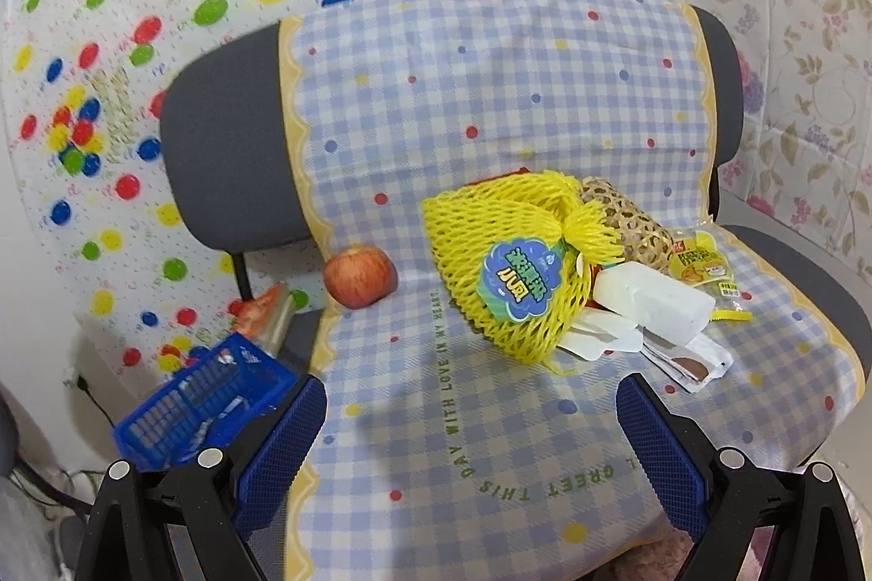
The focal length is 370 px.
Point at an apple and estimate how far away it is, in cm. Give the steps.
Pixel: (361, 277)
Opposite edges: (347, 249), (372, 303)
Size in pixels = sqrt((372 - 347)^2 + (303 - 249)^2) = 60 px
Real size ≈ 6.8 cm
Depth = focal length * real size / size in pixels = 370 * 6.8 / 60 = 41.9 cm
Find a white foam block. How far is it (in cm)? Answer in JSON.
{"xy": [651, 301], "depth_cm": 28.7}
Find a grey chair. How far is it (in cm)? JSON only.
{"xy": [224, 149], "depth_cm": 35.4}
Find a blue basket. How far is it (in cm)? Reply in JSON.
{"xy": [206, 415], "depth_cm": 27.5}
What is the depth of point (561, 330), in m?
0.283
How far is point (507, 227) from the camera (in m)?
0.310
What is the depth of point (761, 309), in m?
0.327
